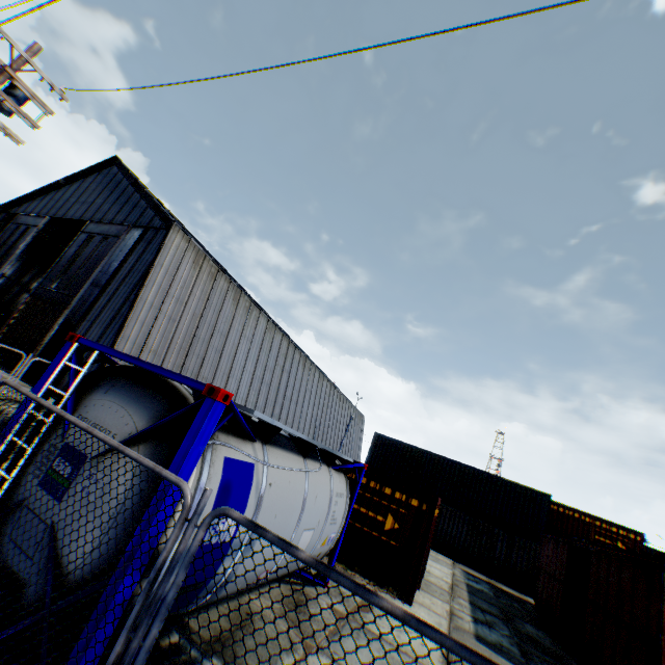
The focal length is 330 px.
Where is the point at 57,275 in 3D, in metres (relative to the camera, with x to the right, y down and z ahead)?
(-17.33, -3.57, 20.97)

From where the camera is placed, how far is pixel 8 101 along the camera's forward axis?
9.04 metres

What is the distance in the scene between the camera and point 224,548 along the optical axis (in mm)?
4199

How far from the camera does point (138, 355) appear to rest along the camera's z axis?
17125 millimetres

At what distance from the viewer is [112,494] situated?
344 centimetres

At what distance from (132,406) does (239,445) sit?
4.56 ft

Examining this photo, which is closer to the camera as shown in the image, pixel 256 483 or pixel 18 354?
pixel 256 483

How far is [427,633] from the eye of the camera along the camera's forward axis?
1869 mm

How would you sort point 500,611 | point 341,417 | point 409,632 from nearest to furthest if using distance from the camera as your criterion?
point 409,632 → point 500,611 → point 341,417

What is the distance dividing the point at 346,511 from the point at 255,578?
3.60 m

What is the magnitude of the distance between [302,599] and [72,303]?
65.5 ft

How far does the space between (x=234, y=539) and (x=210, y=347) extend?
1912cm

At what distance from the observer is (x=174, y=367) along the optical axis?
1927cm

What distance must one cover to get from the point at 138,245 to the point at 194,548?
2150cm

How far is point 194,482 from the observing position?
357cm

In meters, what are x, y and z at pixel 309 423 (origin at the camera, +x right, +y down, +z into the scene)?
(-2.59, 10.09, 36.91)

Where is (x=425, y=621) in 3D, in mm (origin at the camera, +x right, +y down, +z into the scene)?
(535, 1664, 1912)

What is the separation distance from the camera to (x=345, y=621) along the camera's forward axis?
6.82 meters

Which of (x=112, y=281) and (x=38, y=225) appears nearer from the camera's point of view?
(x=112, y=281)

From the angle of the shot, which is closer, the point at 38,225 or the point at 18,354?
the point at 18,354

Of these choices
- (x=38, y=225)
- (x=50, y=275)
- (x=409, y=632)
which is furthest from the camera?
(x=38, y=225)

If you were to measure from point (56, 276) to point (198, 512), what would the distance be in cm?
2504

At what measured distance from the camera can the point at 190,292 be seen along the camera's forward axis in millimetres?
20469
